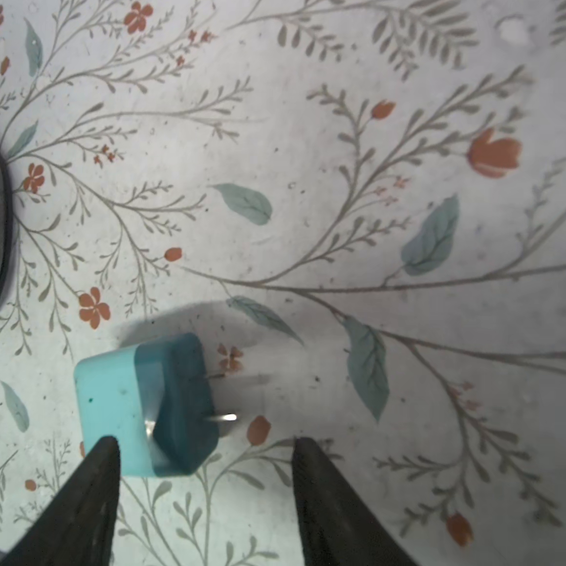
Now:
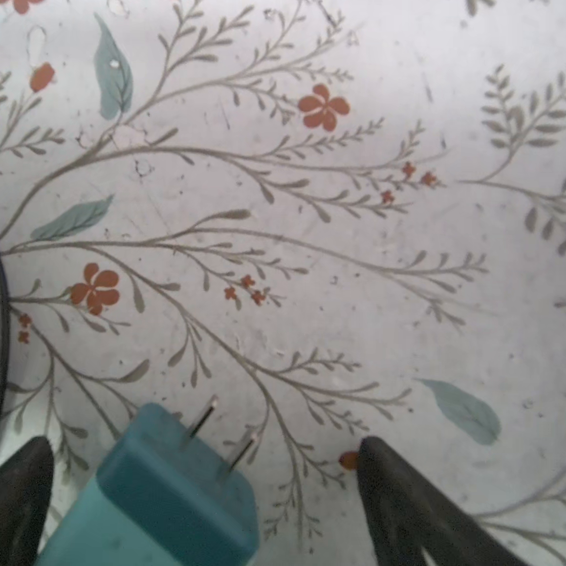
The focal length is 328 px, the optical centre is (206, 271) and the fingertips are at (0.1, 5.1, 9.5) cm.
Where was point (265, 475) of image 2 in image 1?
[123, 274]
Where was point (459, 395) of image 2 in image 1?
[239, 190]
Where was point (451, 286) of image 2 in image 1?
[227, 110]
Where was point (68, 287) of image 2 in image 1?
[22, 180]
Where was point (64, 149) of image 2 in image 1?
[16, 102]
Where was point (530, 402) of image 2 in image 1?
[293, 183]
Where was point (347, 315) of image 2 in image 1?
[161, 153]
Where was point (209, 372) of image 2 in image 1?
[90, 213]
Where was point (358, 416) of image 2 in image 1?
[173, 222]
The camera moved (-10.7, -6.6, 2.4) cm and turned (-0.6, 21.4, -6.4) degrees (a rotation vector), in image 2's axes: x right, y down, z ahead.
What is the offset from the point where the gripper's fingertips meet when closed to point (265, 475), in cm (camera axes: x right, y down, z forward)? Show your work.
Match in image 1: (123, 274)
Lens distortion: small
With the camera's turn undone = (123, 274) rotated by (0.6, -21.4, 6.4) degrees = (-28, 252)
Shift in x = -28 - 265 = -293 px
Pixels from centre = -28 - 206 = -234 px
Depth = (focal length * move right - pixels from centre * move ahead) / shift = (328 * (-10.7) - (-234) * 2.4) / (-293) = (-3509.6 - (-561.6)) / (-293) = -2948 / (-293) = 10.1 cm
Right of the camera ≈ 1.8 cm
Down from the camera ≈ 5.9 cm
Offset = (right, down, depth) - fingertips = (1.8, 5.9, 10.1) - (0.1, 5.1, 9.5) = (1.7, 0.8, 0.6) cm
Between the fingers? yes
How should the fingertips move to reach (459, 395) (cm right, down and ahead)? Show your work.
Match in image 1: (239, 190)
Lens distortion: small
With the camera's turn undone = (239, 190) rotated by (0.6, -21.4, 6.4) degrees = (124, 181)
Shift in x = 124 - 459 = -335 px
Pixels from centre = 124 - 206 = -82 px
Depth = (focal length * move right - pixels from centre * move ahead) / shift = (328 * (-10.7) - (-82) * 2.4) / (-335) = (-3509.6 - (-196.8)) / (-335) = -3312.8 / (-335) = 9.9 cm
Right of the camera ≈ 7.7 cm
Down from the camera ≈ 3.5 cm
Offset = (right, down, depth) - fingertips = (7.7, 3.5, 9.9) - (0.1, 5.1, 9.5) = (7.6, -1.6, 0.4) cm
Between the fingers? no
